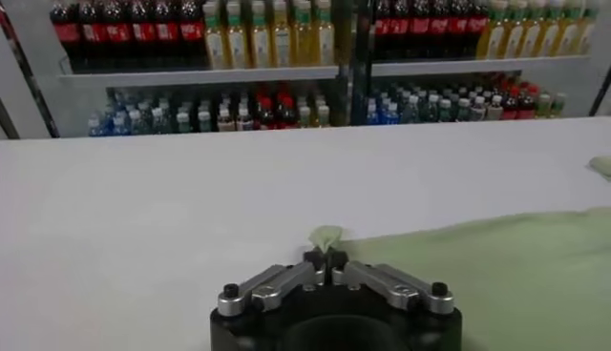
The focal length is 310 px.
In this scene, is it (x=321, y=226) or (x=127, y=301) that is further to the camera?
(x=321, y=226)

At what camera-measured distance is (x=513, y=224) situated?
0.27 m

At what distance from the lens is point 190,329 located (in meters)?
0.19

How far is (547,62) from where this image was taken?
1162 mm

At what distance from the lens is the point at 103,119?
1102 millimetres

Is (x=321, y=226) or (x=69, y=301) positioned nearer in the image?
(x=69, y=301)

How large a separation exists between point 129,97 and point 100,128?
218 mm

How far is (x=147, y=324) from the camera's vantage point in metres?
0.19

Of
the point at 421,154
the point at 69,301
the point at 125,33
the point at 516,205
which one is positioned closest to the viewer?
the point at 69,301

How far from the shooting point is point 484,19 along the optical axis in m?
1.09

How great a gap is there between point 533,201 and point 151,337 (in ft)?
1.10

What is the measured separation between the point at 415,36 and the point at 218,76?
694 millimetres

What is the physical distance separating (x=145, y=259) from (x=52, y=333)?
6.5cm

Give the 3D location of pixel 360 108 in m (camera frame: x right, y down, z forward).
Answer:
(0.177, -0.239, 1.067)

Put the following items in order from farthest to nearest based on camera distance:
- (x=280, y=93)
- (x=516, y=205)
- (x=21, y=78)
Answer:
(x=21, y=78) > (x=280, y=93) > (x=516, y=205)

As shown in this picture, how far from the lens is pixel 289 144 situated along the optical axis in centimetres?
39.0

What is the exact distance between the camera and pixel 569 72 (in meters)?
1.32

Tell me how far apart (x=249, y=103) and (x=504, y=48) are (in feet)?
3.19

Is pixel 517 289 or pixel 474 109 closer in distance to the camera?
pixel 517 289

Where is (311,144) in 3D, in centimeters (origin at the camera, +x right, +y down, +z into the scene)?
(0.4, -4.2, 39.1)

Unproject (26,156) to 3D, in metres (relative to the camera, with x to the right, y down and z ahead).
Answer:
(-0.327, -0.025, 0.360)

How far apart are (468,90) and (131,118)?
4.409ft

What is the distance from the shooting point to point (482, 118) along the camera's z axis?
4.099ft
